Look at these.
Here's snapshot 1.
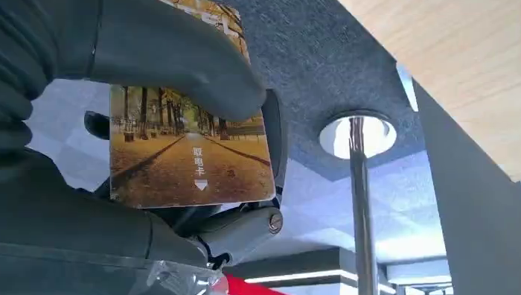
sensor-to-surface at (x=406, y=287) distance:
2.98 m
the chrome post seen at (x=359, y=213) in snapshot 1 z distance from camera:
1.25 m
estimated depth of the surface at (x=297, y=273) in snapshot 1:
2.89 m
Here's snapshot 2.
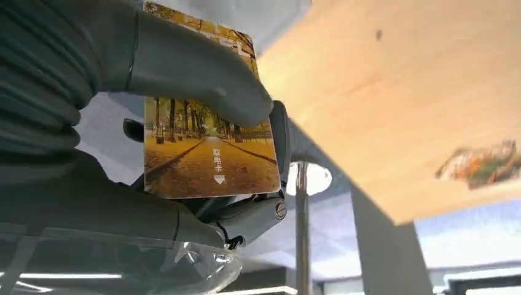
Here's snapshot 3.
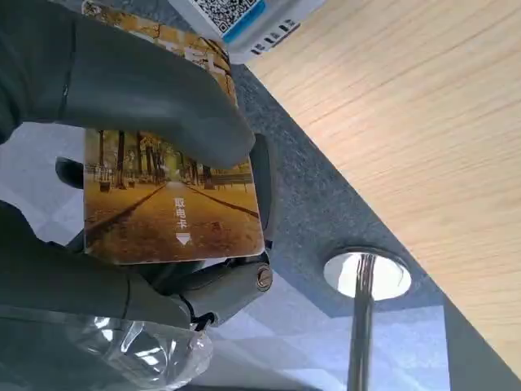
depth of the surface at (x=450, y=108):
0.16 m
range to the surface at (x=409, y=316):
1.60 m
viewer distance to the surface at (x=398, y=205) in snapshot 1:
2.03 m
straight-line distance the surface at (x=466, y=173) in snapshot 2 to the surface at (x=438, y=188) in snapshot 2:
0.04 m
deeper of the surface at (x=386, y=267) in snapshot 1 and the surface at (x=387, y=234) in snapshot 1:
the surface at (x=386, y=267) in snapshot 1
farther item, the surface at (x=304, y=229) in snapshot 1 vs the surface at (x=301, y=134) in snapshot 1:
the surface at (x=304, y=229) in snapshot 1
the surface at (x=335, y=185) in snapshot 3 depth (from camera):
1.17 m
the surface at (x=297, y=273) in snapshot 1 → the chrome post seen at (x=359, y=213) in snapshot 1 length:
1.87 m
